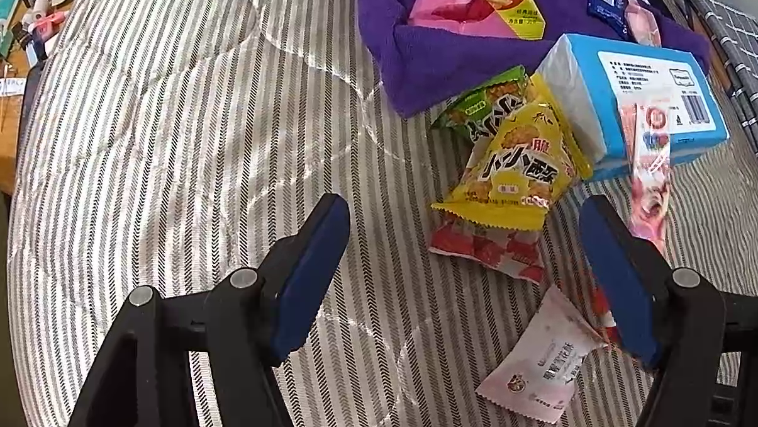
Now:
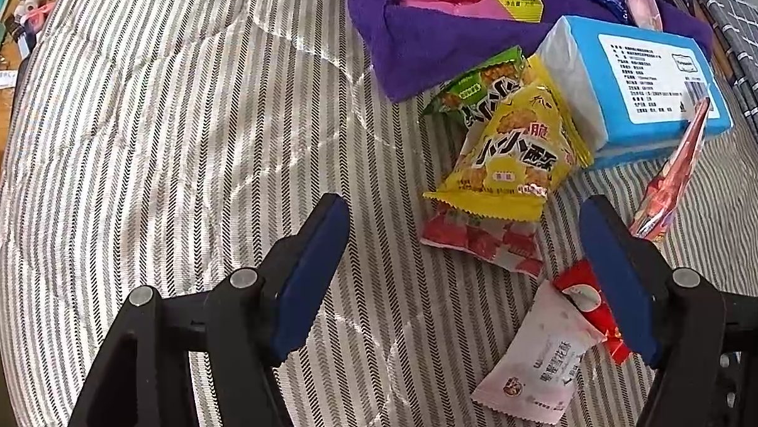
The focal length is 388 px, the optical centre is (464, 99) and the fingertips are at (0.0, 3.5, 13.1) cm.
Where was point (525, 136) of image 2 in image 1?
[528, 151]
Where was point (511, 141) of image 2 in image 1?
[514, 156]
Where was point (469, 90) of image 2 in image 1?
[475, 106]
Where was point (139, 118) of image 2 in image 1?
[156, 131]
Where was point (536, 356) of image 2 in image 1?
[540, 355]
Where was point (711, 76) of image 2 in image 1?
[708, 89]
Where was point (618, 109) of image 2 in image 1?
[616, 123]
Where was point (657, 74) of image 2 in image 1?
[654, 88]
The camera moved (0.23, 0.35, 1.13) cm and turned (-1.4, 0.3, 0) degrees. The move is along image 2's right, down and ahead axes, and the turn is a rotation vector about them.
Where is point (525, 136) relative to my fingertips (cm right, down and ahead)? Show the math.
Same point in image 1: (528, 151)
Lens distortion: small
Corrected for the turn = (528, 151) rotated by (1.4, -0.3, 0) degrees = (526, 141)
Parallax in y = 141 - 136 = 5 px, too small to triangulate
Depth by eye ≈ 16.6 cm
Right of the camera = (x - centre x) * depth / focal length = (525 - 464) * 16.6 / 388 = 2.6 cm
Down from the camera = (y - centre y) * depth / focal length = (136 - 99) * 16.6 / 388 = 1.6 cm
Offset = (right, down, depth) - fingertips = (2.6, 1.6, 16.6) - (0.0, 3.5, 13.1) = (2.6, -1.9, 3.5) cm
Between the fingers? no
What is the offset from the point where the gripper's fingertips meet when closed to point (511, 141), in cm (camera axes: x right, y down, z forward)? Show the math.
Same point in image 1: (514, 156)
Lens distortion: small
Corrected for the turn = (514, 156) rotated by (1.4, -0.3, 0) degrees = (512, 146)
Parallax in y = 146 - 141 = 5 px, too small to triangulate
Depth by eye ≈ 16.6 cm
Right of the camera = (x - centre x) * depth / focal length = (511 - 464) * 16.6 / 388 = 2.0 cm
Down from the camera = (y - centre y) * depth / focal length = (141 - 99) * 16.6 / 388 = 1.8 cm
Offset = (right, down, depth) - fingertips = (2.0, 1.8, 16.6) - (0.0, 3.5, 13.1) = (2.0, -1.7, 3.5) cm
Between the fingers? no
